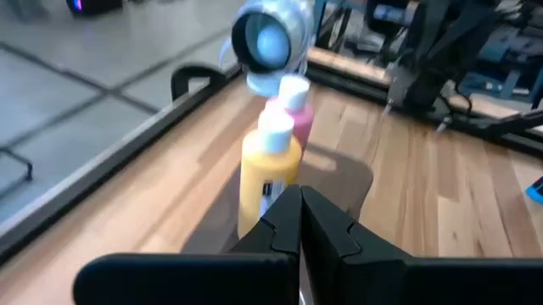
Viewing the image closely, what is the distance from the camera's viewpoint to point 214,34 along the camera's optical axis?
120.82 inches

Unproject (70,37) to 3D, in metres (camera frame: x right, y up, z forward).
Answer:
(-1.900, 1.102, 2.549)

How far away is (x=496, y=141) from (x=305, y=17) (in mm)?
444

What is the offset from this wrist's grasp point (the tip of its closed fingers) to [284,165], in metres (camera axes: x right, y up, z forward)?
(-0.001, 0.011, 0.105)

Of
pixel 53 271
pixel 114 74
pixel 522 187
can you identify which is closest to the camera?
pixel 53 271

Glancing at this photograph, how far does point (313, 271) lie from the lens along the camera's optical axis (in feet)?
0.260

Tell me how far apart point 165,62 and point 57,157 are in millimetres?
1312

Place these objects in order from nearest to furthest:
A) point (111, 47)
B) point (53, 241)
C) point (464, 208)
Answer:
point (53, 241)
point (464, 208)
point (111, 47)

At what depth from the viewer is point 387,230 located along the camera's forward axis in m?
0.353

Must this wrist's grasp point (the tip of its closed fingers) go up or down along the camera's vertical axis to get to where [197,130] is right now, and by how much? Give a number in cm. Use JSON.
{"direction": "up", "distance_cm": 5.8}

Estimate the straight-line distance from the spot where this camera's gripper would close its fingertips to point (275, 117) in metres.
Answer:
0.113

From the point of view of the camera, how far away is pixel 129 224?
1.018 ft

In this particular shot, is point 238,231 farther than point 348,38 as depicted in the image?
No

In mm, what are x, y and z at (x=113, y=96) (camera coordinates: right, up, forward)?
(-1145, 421, 1951)

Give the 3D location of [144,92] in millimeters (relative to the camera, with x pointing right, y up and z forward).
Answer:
(-956, 463, 2034)

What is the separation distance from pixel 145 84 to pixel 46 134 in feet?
2.527

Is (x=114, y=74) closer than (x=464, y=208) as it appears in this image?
No

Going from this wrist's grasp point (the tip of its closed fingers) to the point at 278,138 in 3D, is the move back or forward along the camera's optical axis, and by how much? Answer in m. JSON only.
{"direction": "forward", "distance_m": 0.096}

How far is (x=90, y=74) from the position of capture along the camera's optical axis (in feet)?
6.995

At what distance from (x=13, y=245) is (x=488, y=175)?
652 mm

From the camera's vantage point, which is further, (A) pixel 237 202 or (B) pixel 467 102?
(B) pixel 467 102

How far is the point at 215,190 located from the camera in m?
0.364

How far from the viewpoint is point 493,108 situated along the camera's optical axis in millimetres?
628

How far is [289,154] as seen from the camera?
0.219 meters

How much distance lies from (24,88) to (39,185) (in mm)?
1026

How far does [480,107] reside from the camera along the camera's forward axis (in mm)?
621

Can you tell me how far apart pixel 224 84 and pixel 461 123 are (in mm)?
479
